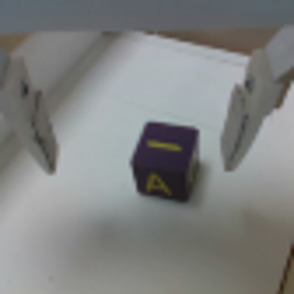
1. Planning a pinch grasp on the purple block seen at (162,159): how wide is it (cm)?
About 3.5 cm.
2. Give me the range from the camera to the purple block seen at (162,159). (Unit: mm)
Its depth is about 218 mm.
